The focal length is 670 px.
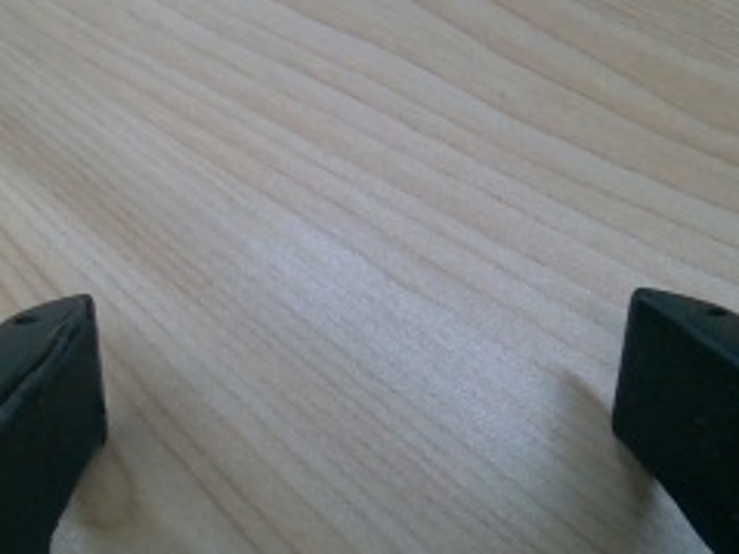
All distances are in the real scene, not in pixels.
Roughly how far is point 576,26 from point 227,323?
0.102 m

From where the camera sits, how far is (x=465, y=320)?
11.3 cm

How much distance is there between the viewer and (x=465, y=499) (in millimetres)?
99

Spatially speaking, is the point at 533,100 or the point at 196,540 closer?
the point at 196,540

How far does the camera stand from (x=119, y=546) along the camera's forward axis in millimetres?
90

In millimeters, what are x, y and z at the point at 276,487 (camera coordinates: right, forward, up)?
(-14, 97, -31)

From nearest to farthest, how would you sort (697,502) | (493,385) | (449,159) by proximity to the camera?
(697,502) < (493,385) < (449,159)

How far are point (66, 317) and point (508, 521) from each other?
0.219ft

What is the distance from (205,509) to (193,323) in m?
0.030

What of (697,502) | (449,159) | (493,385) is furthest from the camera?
(449,159)

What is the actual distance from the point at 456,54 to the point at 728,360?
0.302 ft

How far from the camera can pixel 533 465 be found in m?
0.102

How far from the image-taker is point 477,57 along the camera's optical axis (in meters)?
0.144

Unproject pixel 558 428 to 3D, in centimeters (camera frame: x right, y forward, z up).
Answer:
(2.8, 10.5, -2.3)

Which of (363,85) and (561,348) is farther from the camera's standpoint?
(363,85)

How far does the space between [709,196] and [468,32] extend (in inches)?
2.31

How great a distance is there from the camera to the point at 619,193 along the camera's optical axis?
0.129 metres

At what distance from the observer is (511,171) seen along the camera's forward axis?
130 mm

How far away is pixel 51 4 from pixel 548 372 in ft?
0.422

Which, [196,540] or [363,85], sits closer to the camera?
[196,540]

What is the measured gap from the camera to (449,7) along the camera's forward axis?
151 millimetres

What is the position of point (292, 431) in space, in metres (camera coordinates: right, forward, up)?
(-0.012, 0.101, -0.023)

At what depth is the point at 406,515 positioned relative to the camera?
0.097 meters
